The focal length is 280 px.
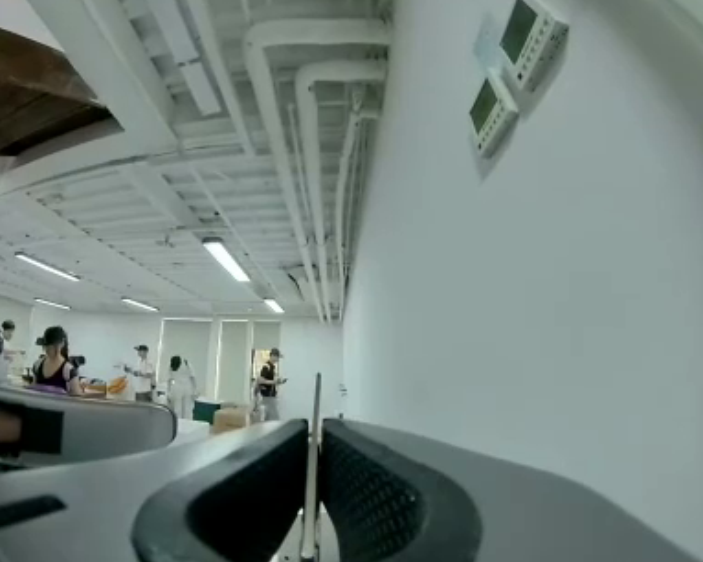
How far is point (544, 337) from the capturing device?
25.4cm

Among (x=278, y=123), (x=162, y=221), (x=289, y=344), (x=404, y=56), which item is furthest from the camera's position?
(x=289, y=344)

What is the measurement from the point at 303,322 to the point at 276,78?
347.3 centimetres

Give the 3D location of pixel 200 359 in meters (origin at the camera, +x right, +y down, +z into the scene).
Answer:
(-2.233, 1.175, 3.689)

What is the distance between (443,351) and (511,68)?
465 millimetres

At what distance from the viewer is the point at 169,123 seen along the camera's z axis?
1.195m

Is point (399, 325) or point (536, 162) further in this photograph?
point (399, 325)

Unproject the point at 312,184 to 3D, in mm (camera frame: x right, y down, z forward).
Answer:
(-222, -575, 1592)

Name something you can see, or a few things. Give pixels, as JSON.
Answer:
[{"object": "key", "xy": [312, 471]}]

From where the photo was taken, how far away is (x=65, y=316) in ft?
11.071

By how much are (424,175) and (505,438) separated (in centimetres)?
54.2

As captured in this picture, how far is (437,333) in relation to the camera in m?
0.563

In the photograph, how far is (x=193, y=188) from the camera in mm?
2053

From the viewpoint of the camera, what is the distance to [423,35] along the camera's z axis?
0.515 meters

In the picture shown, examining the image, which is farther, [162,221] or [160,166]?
[162,221]

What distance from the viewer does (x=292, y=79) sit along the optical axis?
1.012 m

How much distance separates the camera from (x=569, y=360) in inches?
8.52

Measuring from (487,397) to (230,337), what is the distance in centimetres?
415.3
